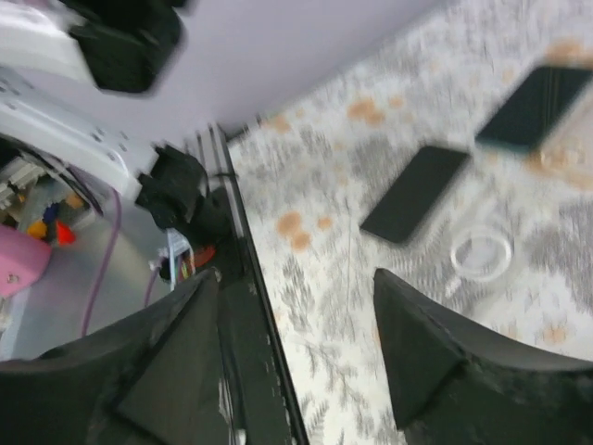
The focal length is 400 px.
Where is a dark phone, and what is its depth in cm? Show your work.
Location: (411, 197)
Edges: (380, 237), (448, 149)
Size in pixels = √((448 − 380)² + (237 − 149)²) = 111 px
Real size ≈ 13.5 cm
Depth = focal length × real size ÷ size in pixels = 400 × 13.5 ÷ 111 = 48.6 cm
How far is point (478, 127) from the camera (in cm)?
48.5
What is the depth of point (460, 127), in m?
0.499
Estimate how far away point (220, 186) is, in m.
0.660
